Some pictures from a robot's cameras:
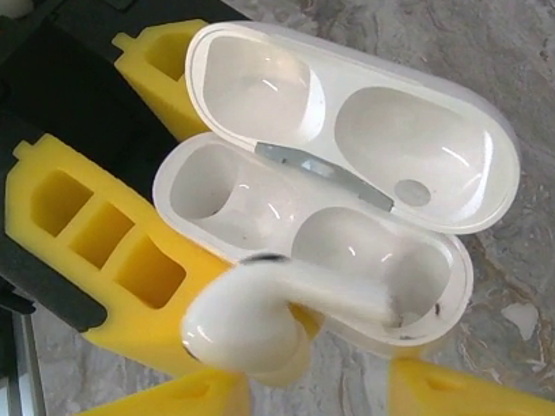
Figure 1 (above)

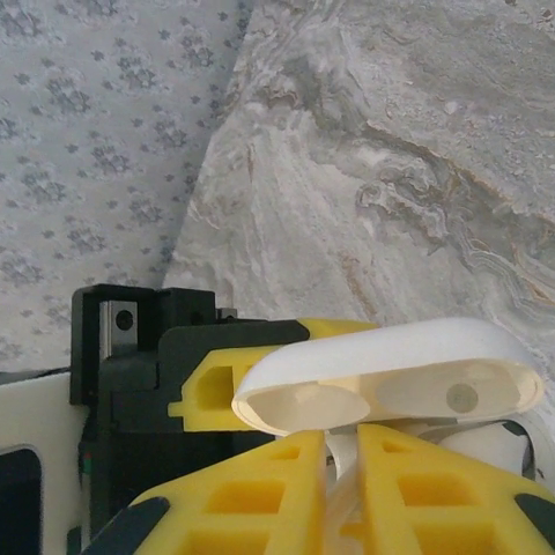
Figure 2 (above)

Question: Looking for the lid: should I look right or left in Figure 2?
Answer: right

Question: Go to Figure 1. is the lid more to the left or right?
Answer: right

